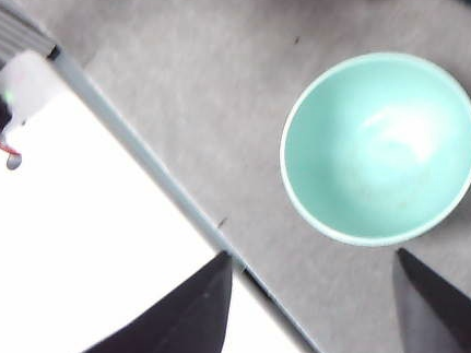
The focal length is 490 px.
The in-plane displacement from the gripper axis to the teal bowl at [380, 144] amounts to 5.0 centimetres right and 5.2 centimetres down.
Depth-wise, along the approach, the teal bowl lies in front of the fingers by 22.3 centimetres.
